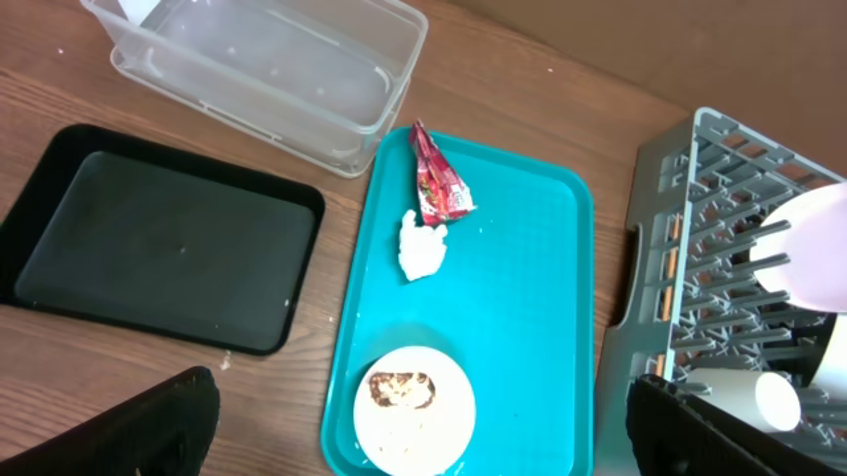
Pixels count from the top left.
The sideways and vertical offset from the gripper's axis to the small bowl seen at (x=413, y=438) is 1 cm left and 30 cm down.
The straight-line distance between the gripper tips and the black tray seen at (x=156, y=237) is 45 cm.
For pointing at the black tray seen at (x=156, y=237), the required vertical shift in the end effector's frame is down.
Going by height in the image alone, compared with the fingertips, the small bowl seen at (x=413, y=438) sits lower.
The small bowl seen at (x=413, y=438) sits 38 cm from the gripper's fingertips.
